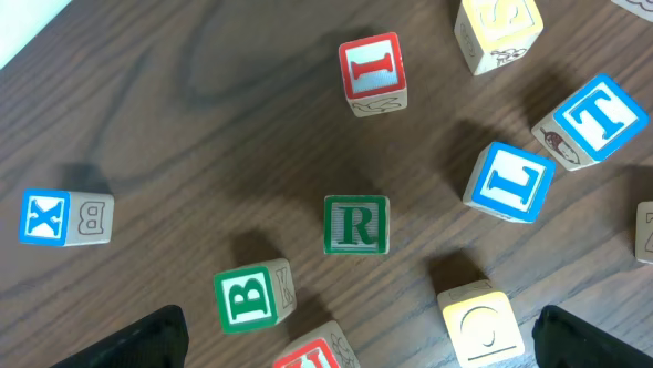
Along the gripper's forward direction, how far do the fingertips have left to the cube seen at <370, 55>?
11.6 centimetres
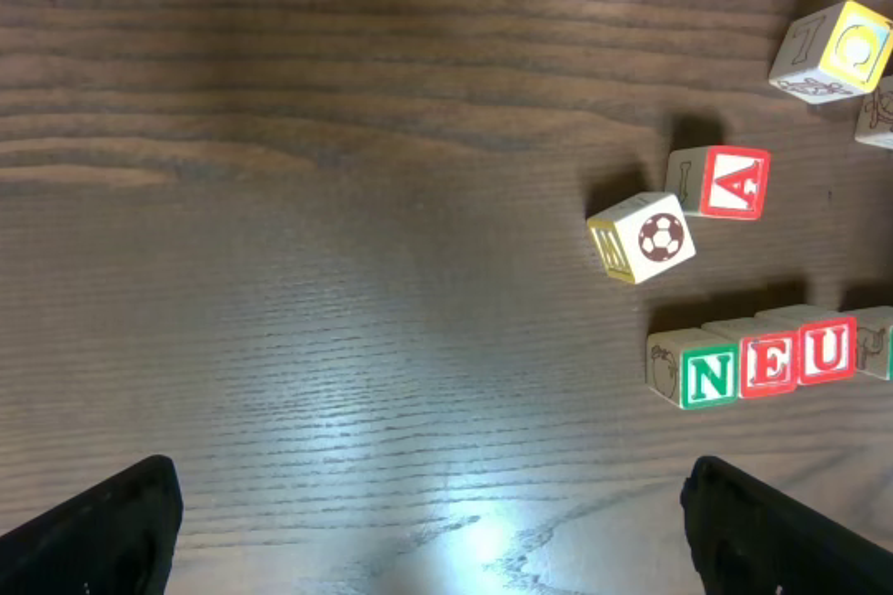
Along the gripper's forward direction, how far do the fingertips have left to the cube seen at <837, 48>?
18.1 centimetres
